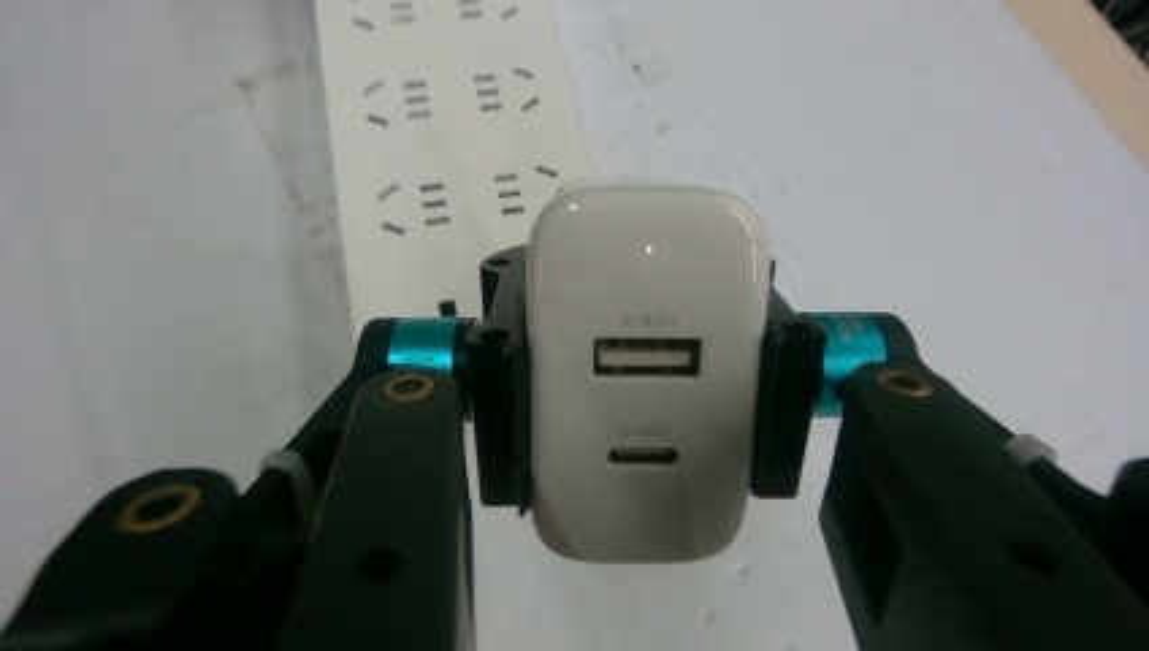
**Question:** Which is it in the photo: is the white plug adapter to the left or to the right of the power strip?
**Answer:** right

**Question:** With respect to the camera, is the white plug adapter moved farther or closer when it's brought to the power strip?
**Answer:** farther

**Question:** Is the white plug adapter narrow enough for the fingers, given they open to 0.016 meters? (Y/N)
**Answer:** N

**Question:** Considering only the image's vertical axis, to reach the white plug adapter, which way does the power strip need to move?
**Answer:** down

